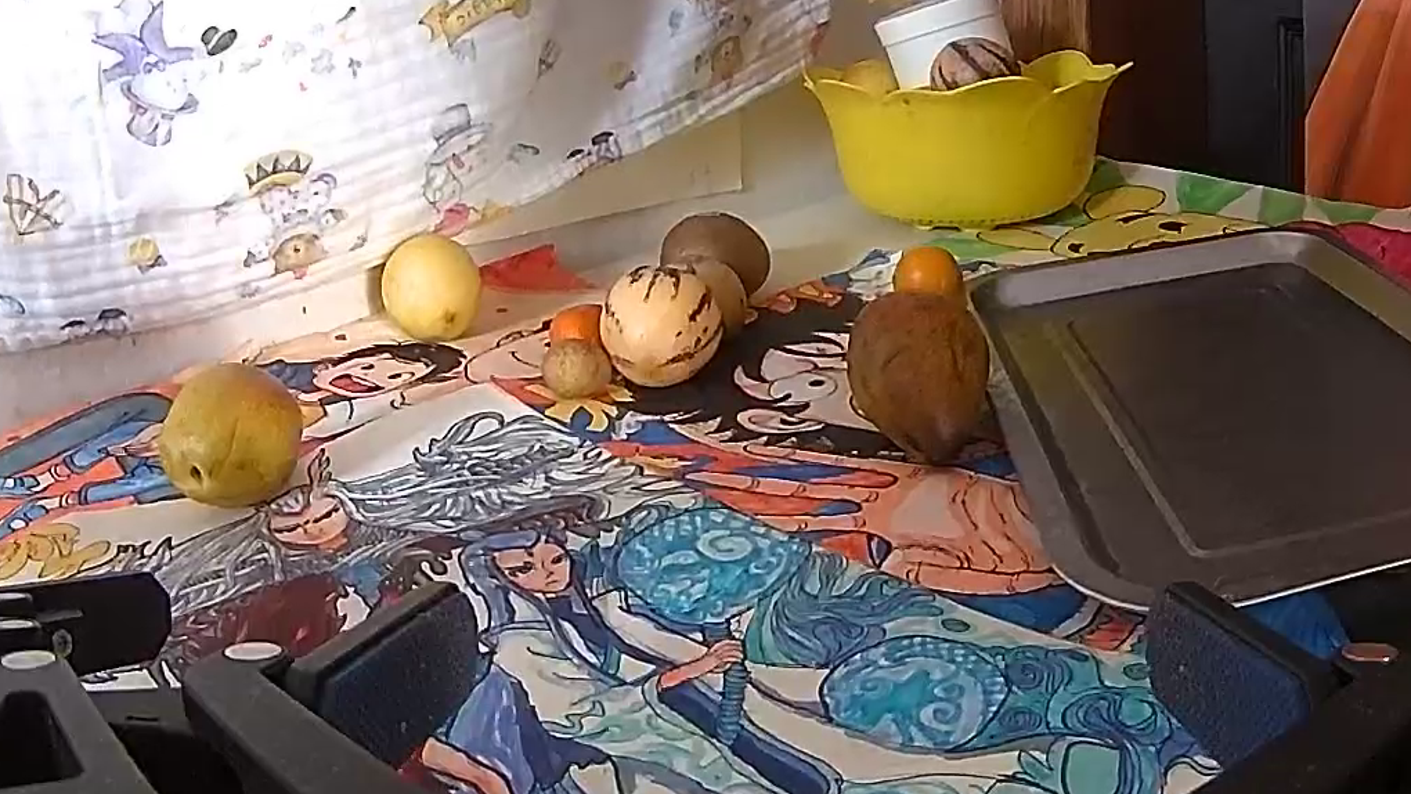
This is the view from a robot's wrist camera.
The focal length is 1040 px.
From the camera's view, does putting your hand on the left side of the lemon-yellow fruit near [435, 284] and pushing move the lemon-yellow fruit near [435, 284] toward the large brown fruit near [919, 358]?
Answer: yes
If the image were flipped so that left becomes right, which side of the lemon-yellow fruit near [435, 284] would the large brown fruit near [919, 358] be on, left or right?
Answer: left
Suppose a radar at the camera lens pinged once. Would the echo off the lemon-yellow fruit near [435, 284] arrive before the echo off the small brownish-yellow fruit near [234, 422]?
Answer: no
